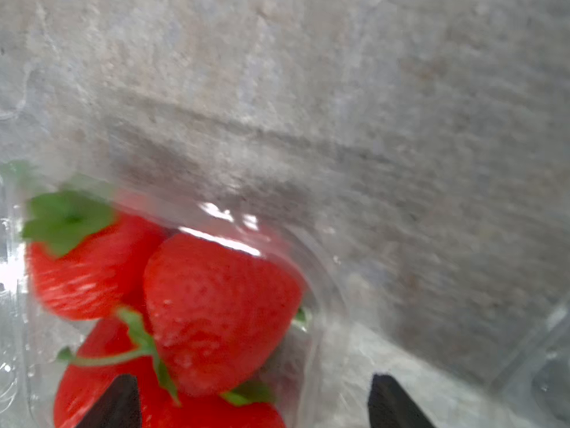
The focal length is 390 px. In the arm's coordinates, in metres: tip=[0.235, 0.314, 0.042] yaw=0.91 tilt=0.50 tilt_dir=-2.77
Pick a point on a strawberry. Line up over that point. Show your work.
Strawberry: at (221, 297)
Spot straight below the gripper: (303, 328)
Gap right in the picture ~ -0.015 m
Gap up in the picture ~ 0.019 m
Picture right, in the arm's axes = (cos(yaw), sin(yaw)) = (cos(0.91), sin(0.91)) = (0.614, 0.790)
Picture up, in the arm's axes = (-sin(yaw), cos(yaw)) = (-0.790, 0.614)
Move = gap right * picture right + gap up * picture up = -0.015 * (0.614, 0.790) + 0.019 * (-0.790, 0.614) = (-0.024, 0.000) m
New position = tip + move = (0.235, 0.314) + (-0.024, 0.000) = (0.211, 0.314) m
Distance to move = sqrt((-0.024)**2 + 0.000**2) = 0.024 m
Lined up to begin with (within 0.02 m)? 0.024 >= 0.02, so no
